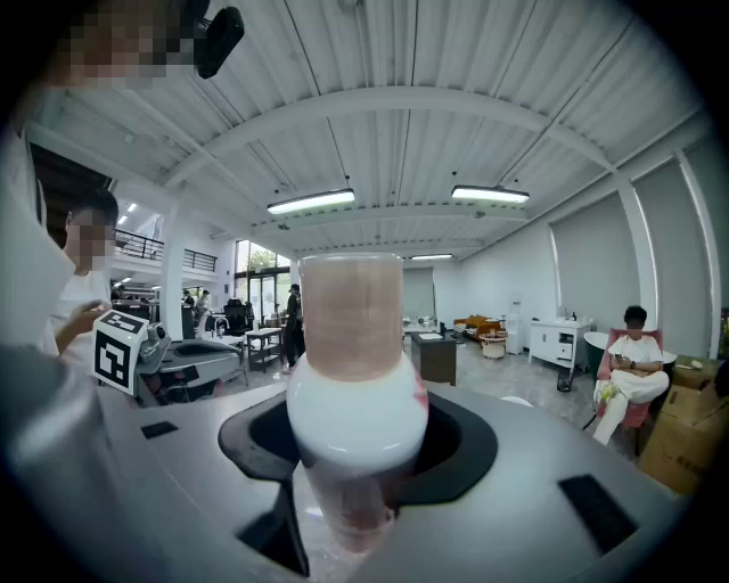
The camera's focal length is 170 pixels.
What's the depth of the point at (310, 189) in this frame?
1. 1.2 metres
2. 3.9 metres
3. 2.2 metres
4. 6.9 metres
3
distance camera the point at (223, 206)
1. 2.2 metres
2. 1.1 metres
1
Along the camera's viewing axis, how much farther is the point at (425, 269) than the point at (443, 344)?
1. 3.7 metres
2. 7.2 metres
3. 1.9 metres
1
What's the depth to the point at (498, 178)?
1. 1.2 metres
2. 2.5 metres
3. 1.7 metres
3
